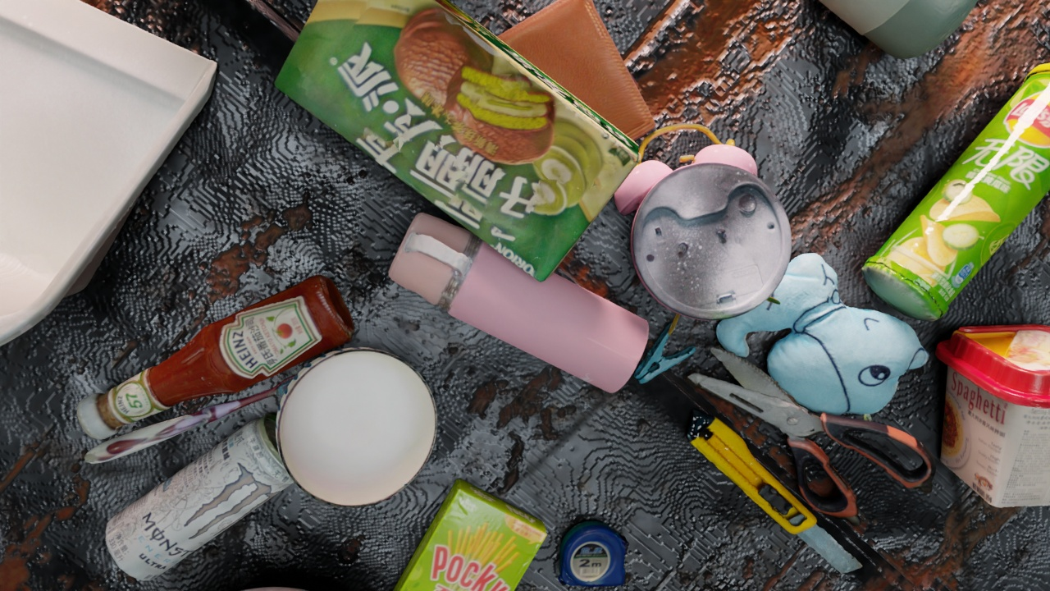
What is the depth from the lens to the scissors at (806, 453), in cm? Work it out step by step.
Opposite edges: (688, 376), (924, 483)
Real size parallel to the image plane ≈ 21.6 cm
Size in the image = √((924 − 688)² + (483 − 376)²) = 259 px
Focal length ≈ 750 px
Depth = focal length × real size ÷ size in the image = 750 × 21.6 ÷ 259 = 62.5 cm
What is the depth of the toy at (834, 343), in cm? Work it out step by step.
Opposite edges: (758, 305), (885, 406)
Real size parallel to the image plane ≈ 13.3 cm
Size in the image = √((885 − 758)² + (406 − 305)²) = 162 px
Depth = focal length × real size ÷ size in the image = 750 × 13.3 ÷ 162 = 61.6 cm
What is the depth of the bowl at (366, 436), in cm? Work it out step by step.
Opposite edges: (276, 426), (437, 426)
Real size parallel to the image plane ≈ 12.2 cm
Size in the image = 437 − 276 = 161 px
Depth = focal length × real size ÷ size in the image = 750 × 12.2 ÷ 161 = 56.8 cm
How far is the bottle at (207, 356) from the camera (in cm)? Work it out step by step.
Opposite edges: (81, 426), (345, 302)
Real size parallel to the image plane ≈ 21.9 cm
Size in the image = √((345 − 81)² + (426 − 302)²) = 292 px
Depth = focal length × real size ÷ size in the image = 750 × 21.9 ÷ 292 = 56.2 cm
